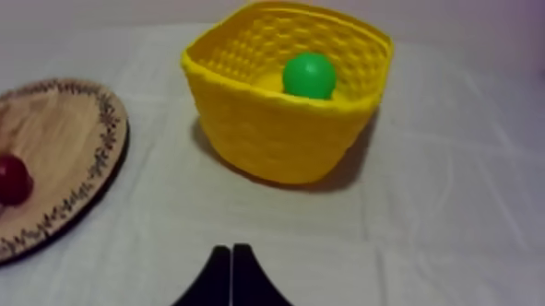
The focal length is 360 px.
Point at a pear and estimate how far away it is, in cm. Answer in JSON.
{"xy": [308, 76], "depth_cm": 37.0}
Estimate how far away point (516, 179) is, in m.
0.36
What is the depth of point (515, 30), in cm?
51.9
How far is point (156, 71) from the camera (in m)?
0.48
